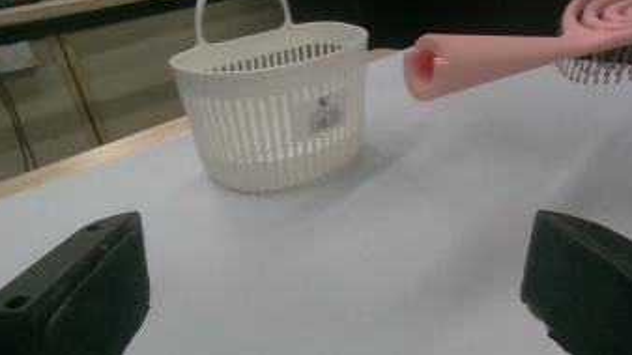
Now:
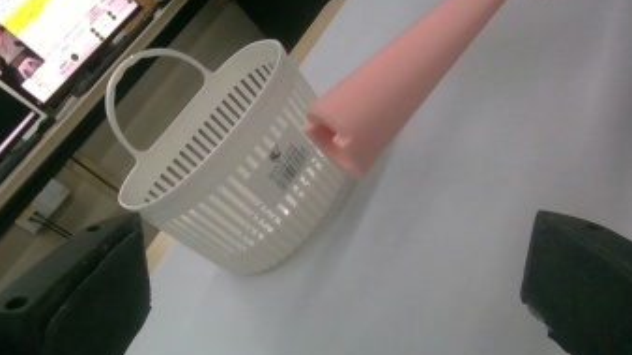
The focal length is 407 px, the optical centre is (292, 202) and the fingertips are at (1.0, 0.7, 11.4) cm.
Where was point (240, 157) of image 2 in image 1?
[300, 84]
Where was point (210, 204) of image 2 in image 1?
[255, 105]
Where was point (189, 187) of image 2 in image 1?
[248, 80]
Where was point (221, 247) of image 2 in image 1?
[233, 148]
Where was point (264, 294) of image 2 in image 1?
[239, 210]
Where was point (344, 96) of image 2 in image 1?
[456, 39]
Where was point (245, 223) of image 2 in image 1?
[268, 139]
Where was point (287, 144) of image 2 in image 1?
[334, 101]
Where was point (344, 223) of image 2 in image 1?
[339, 186]
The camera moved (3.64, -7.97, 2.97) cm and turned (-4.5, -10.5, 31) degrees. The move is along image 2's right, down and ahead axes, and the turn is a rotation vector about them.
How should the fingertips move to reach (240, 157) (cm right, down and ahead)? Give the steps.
In image 1: (300, 84)
Lens distortion: small
Without the rotation = (300, 84) rotated by (4.5, 10.5, -31) degrees = (300, 42)
Shift in y = 42 − 157 = -115 px
Pixels from centre = 42 − 202 = -160 px
Depth = (focal length × move down − pixels from centre × move ahead) ÷ shift = (407 × (-7.97) − (-160) × 2.97) ÷ (-115) = (-3243.79 − (-475.2)) ÷ (-115) = -2768.59 ÷ (-115) = 24.1 cm
Right of the camera = (x − centre x) × depth ÷ focal length = (240 − 292) × 24.1 ÷ 407 = -3.1 cm
Down from the camera = (y − centre y) × depth ÷ focal length = (157 − 202) × 24.1 ÷ 407 = -2.7 cm
Offset = (right, down, depth) − fingertips = (-3.1, -2.7, 24.1) − (1.0, 0.7, 11.4) = (-4.1, -3.4, 12.7) cm
Is that point where the fingertips would close? no
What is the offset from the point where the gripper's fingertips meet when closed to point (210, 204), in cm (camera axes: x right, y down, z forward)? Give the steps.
In image 1: (255, 105)
Lens distortion: small
Without the rotation = (255, 105) rotated by (4.5, 10.5, -31) degrees = (273, 87)
Shift in y = 87 − 204 = -117 px
Pixels from centre = 87 − 202 = -115 px
Depth = (focal length × move down − pixels from centre × move ahead) ÷ shift = (407 × (-7.97) − (-115) × 2.97) ÷ (-117) = (-3243.79 − (-341.55)) ÷ (-117) = -2902.24 ÷ (-117) = 24.8 cm
Right of the camera = (x − centre x) × depth ÷ focal length = (210 − 292) × 24.8 ÷ 407 = -5.0 cm
Down from the camera = (y − centre y) × depth ÷ focal length = (204 − 202) × 24.8 ÷ 407 = 0.1 cm
Offset = (right, down, depth) − fingertips = (-5.0, 0.1, 24.8) − (1.0, 0.7, 11.4) = (-6.0, -0.6, 13.4) cm
Is that point where the fingertips would close? no
